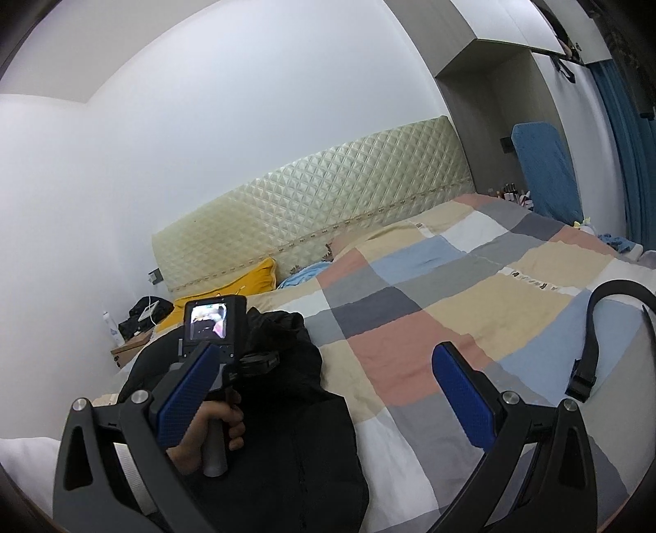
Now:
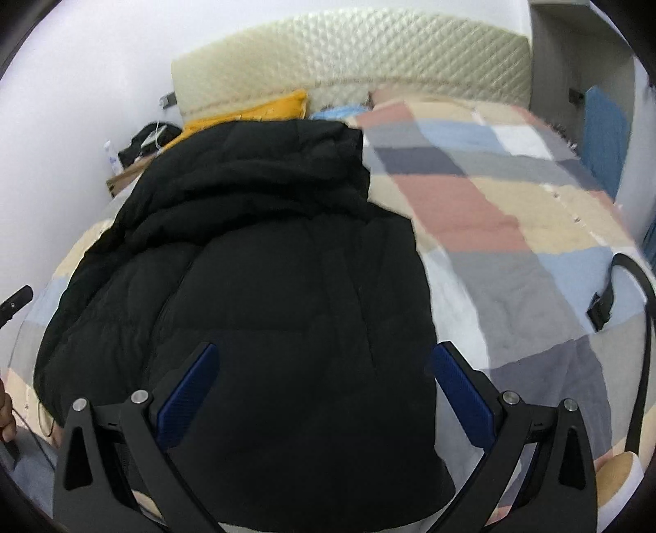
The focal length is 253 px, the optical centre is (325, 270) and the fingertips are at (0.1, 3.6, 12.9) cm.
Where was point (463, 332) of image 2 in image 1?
[407, 484]
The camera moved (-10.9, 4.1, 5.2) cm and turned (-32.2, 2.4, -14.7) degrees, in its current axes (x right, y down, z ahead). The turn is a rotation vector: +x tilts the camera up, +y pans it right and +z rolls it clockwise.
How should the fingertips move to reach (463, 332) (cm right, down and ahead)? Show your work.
Match in image 1: (407, 484)
Lens distortion: too large to triangulate
Estimated depth: about 22.8 cm
Right of the camera: about 14.3 cm
Down from the camera: about 6.4 cm
From the fingertips = (right, down, depth) - fingertips = (14.3, 6.4, 22.8) - (0.1, 3.6, 12.9) = (14.2, 2.8, 9.9) cm
If I closed now, would that point be between the fingertips? no
